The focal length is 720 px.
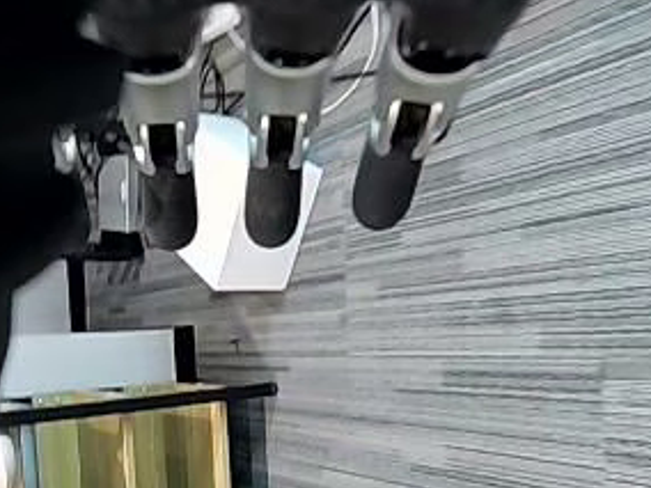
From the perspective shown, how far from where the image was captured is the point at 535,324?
851mm

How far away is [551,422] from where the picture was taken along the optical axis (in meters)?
0.827

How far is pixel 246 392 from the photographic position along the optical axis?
44.96 inches

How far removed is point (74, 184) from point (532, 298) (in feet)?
2.732

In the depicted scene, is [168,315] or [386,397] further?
[168,315]

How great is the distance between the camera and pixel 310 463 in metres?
1.113

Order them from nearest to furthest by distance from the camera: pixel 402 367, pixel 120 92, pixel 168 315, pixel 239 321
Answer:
pixel 120 92
pixel 402 367
pixel 239 321
pixel 168 315

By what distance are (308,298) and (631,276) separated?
46.7 cm

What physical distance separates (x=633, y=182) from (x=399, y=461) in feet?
1.412

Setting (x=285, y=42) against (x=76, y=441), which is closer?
(x=285, y=42)

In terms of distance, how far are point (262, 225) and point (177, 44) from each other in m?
0.078

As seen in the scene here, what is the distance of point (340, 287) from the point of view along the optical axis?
1.082 metres

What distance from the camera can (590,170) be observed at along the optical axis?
0.820 metres

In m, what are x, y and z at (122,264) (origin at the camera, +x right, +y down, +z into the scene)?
(-0.467, 0.040, 1.654)

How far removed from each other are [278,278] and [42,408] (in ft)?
1.421

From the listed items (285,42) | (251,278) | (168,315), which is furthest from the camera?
(168,315)

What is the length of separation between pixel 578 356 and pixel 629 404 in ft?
0.220

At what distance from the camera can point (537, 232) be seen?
0.857 meters

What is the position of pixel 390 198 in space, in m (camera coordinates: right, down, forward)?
(0.017, -0.011, 0.209)

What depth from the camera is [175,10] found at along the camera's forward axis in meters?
0.082

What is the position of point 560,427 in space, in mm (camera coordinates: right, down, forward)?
(246, 199, 820)

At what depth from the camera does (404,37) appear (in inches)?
5.33

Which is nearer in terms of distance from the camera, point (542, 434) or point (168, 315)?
point (542, 434)
